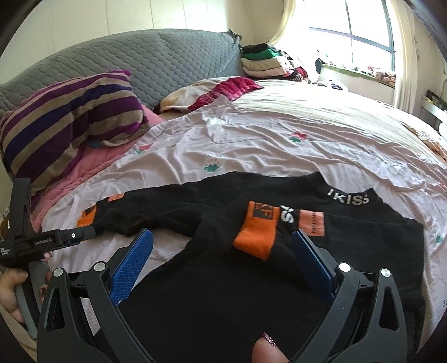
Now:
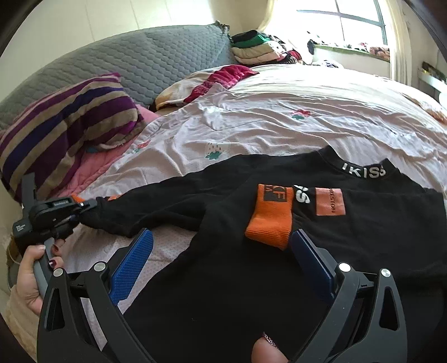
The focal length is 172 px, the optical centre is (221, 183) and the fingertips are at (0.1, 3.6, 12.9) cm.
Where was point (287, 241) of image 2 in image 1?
[268, 254]
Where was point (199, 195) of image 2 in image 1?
[195, 204]
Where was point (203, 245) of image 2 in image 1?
[195, 249]
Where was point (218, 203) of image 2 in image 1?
[211, 214]
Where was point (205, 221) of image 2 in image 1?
[199, 229]
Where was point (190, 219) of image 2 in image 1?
[186, 225]
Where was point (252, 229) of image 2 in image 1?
[239, 240]
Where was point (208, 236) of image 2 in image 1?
[200, 242]
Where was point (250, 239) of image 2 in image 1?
[237, 249]
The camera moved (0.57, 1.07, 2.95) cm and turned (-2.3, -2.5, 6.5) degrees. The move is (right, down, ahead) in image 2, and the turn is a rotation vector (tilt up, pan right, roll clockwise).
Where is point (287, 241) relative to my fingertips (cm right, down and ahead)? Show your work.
In image 1: (268, 254)
Lens distortion: small
With the camera's turn undone = (268, 254) rotated by (2.3, 2.5, -6.5) degrees = (283, 241)
Parallax in x = 283 - 287 = -4 px, too small to triangulate
Depth: about 16.5 cm
Right of the camera: about 6.9 cm
Down from the camera: about 6.2 cm
From the fingertips = (right, down, depth) - fingertips = (6.9, 6.2, 16.5) - (0.1, 3.6, 12.9) = (6.8, 2.6, 3.6) cm
Between the fingers? no
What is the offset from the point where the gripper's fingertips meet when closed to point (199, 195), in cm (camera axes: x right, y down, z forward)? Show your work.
In image 1: (195, 204)
Lens distortion: small
With the camera's turn undone = (195, 204) rotated by (2.3, 2.5, -6.5) degrees = (205, 199)
Parallax in x = 205 - 199 = 6 px, too small to triangulate
Depth: about 24.7 cm
Right of the camera = (x - centre x) * depth / focal length = (199 - 221) * 24.7 / 172 = -3.2 cm
Down from the camera = (y - centre y) * depth / focal length = (195 - 183) * 24.7 / 172 = 1.7 cm
From the fingertips = (right, down, depth) - fingertips = (-3.2, 1.7, 24.7) - (0.1, 3.6, 12.9) = (-3.3, -1.9, 11.8) cm
Between the fingers? no
